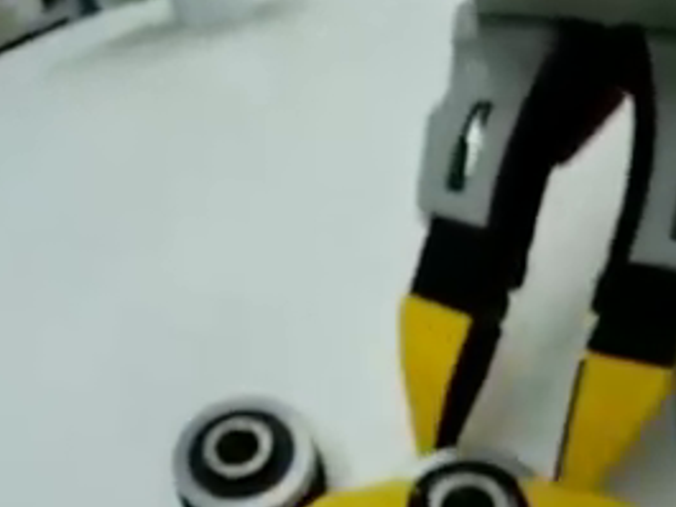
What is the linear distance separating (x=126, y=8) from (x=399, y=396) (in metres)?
1.353

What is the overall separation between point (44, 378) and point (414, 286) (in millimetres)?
159

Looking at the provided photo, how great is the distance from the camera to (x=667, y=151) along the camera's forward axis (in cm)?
10.6

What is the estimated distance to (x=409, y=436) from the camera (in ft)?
0.526

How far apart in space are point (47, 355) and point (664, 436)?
23.8 centimetres

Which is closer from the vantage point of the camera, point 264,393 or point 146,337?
point 264,393

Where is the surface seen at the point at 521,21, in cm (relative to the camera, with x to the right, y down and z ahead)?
(4.7, -6.3, 13.0)

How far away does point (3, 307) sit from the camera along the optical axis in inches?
9.46

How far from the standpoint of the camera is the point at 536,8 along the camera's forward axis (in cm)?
12.2

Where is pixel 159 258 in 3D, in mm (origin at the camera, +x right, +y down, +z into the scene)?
(-89, 3, 258)

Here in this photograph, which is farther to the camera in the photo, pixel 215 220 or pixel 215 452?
pixel 215 220

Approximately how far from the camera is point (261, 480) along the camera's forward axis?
0.133m

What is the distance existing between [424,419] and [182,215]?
19.6 cm

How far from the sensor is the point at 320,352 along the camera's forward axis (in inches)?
7.71

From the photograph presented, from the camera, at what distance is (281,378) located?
18.8 cm

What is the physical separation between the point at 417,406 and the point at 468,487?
0.091ft

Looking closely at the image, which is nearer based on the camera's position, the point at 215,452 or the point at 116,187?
the point at 215,452

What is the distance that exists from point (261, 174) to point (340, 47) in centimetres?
30.4

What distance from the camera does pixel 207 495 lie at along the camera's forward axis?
0.132 metres

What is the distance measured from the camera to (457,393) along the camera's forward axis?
5.49 inches

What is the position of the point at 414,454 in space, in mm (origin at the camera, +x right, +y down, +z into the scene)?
(21, 61, 154)

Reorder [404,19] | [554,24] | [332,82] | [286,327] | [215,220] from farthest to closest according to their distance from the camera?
[404,19] > [332,82] > [215,220] > [286,327] > [554,24]

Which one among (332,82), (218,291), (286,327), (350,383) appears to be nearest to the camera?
(350,383)
